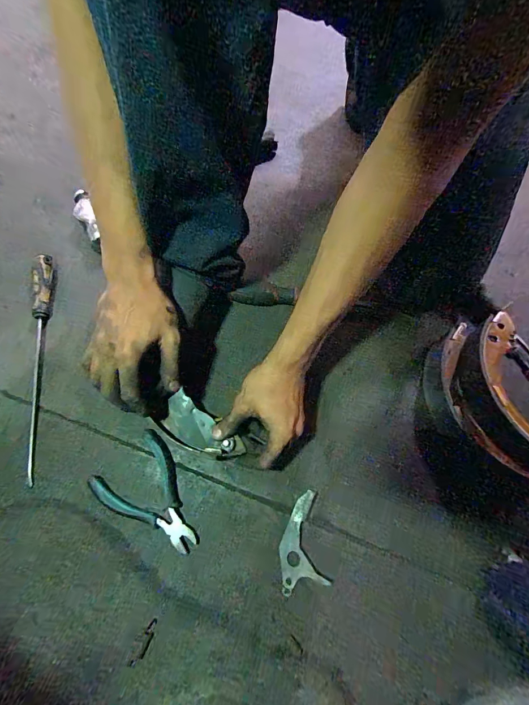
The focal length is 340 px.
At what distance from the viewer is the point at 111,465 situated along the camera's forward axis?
439 mm

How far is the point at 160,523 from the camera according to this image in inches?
15.92

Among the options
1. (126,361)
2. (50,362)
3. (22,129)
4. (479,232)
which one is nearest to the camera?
(126,361)

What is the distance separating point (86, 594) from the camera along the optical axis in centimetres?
38.7

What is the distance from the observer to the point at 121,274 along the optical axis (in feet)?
1.16

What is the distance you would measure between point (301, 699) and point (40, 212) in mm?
786

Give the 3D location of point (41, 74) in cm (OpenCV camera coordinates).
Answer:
(-47.5, -59.0, 70.1)

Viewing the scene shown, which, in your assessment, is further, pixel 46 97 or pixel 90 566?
pixel 46 97

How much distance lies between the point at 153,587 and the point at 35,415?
0.27 m

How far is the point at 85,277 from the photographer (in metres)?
0.55

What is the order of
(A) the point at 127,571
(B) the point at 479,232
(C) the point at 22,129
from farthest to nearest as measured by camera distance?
(C) the point at 22,129, (B) the point at 479,232, (A) the point at 127,571

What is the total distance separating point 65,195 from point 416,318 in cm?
65.1

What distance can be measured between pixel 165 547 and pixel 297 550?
159 millimetres

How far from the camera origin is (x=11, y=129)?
68.6 cm

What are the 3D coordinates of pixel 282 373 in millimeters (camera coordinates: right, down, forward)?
(19, 24, 376)

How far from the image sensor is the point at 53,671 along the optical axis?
0.36 metres

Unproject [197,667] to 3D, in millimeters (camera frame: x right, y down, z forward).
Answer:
(-74, 346, 364)

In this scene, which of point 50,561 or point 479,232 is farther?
point 479,232

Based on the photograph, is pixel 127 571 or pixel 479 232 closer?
pixel 127 571

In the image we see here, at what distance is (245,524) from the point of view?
0.42m

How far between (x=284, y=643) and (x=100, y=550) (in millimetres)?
239

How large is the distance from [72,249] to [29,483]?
368 mm

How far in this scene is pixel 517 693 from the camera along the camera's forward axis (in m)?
0.34
